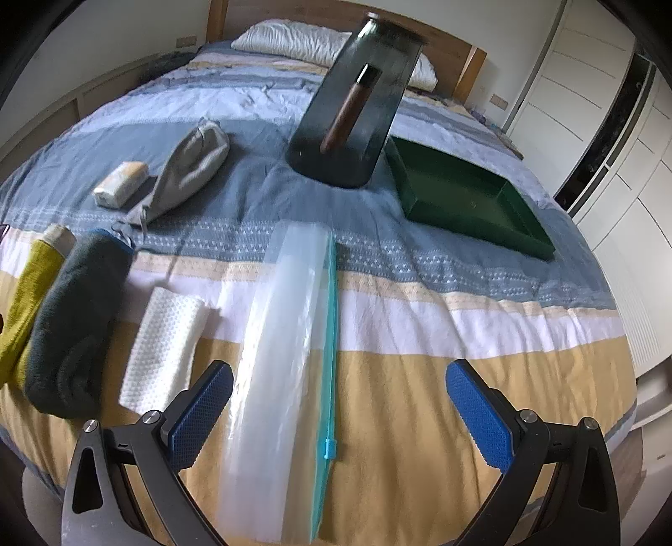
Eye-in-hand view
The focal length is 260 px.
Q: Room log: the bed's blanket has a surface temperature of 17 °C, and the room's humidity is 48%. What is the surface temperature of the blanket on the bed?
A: The blanket's surface temperature is 17 °C.
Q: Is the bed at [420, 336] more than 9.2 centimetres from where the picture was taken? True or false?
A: True
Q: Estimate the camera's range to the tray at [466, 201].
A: Depth: 37.9 centimetres.
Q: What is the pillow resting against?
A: The wooden headboard
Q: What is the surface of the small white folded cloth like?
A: It has a bumpy, waffle-like texture.
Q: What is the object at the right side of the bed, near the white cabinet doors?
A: A green tray
